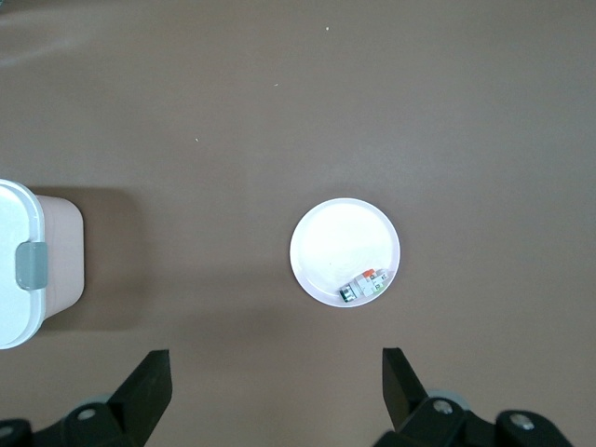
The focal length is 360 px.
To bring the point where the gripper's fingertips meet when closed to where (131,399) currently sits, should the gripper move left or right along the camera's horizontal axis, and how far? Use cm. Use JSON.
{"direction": "left", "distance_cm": 4.3}

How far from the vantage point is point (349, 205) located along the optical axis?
61.0 cm

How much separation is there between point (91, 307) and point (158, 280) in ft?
0.444

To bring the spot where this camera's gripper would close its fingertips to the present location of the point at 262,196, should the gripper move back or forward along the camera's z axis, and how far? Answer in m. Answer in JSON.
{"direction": "forward", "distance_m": 0.463}

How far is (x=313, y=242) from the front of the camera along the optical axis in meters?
0.621

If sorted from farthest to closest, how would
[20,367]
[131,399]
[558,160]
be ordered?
1. [20,367]
2. [558,160]
3. [131,399]

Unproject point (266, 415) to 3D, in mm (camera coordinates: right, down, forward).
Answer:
(-60, 341, 640)

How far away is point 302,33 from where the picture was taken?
61.3cm

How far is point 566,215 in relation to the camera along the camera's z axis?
1.982 ft

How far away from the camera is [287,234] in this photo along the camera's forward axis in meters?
0.627

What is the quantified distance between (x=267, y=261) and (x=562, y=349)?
52.9 cm

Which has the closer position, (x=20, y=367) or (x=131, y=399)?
(x=131, y=399)

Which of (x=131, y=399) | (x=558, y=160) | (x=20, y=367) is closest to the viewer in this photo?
(x=131, y=399)

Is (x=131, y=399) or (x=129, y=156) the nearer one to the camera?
(x=131, y=399)

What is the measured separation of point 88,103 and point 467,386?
0.832 meters

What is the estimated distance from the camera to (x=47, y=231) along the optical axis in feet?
1.682

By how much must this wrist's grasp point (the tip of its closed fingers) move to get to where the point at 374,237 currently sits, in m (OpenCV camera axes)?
(0.138, -0.038, 0.451)

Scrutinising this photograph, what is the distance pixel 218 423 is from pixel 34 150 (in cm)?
59.1

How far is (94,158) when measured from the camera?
637 millimetres

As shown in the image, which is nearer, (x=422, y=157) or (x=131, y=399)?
(x=131, y=399)

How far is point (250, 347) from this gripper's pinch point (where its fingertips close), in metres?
0.505

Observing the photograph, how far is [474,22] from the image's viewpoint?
0.600 metres

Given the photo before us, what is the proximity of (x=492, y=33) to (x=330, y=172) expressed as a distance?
357 millimetres

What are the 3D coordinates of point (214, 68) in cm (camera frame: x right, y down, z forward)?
(-14.8, -27.1, 62.1)

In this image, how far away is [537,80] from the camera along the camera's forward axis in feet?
1.962

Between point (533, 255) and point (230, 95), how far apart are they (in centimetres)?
58.7

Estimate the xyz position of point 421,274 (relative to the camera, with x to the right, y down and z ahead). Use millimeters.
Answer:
(208, 85, 619)
